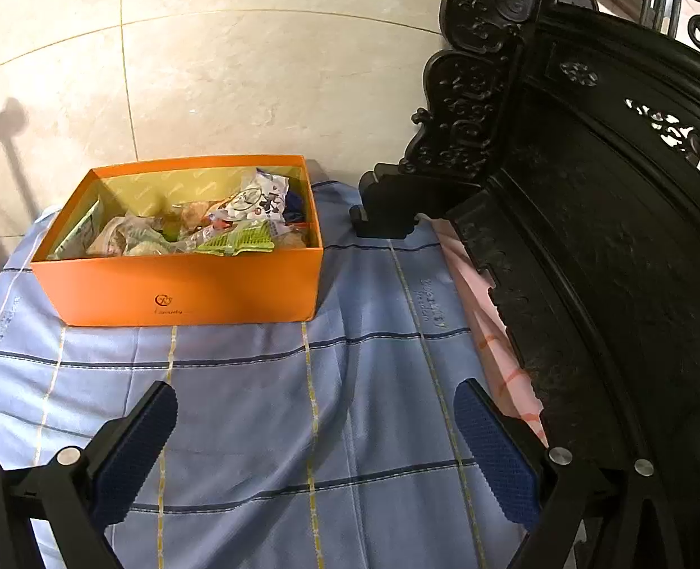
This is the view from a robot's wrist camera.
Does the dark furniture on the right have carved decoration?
Yes, it has ornate carving.
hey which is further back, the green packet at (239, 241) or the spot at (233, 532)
the green packet at (239, 241)
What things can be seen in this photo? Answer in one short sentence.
An open orange box of small packets, a blue cloth with crossing lines, dark carved furniture, a pale tiled surface and two gripper fingers are in view.
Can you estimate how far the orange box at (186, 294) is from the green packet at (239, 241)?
89 mm
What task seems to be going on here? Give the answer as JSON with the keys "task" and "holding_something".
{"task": "possibly picking packets out of a box or putting them into it", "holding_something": false}
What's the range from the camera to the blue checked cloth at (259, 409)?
335 mm
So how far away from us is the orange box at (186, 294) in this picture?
345 mm
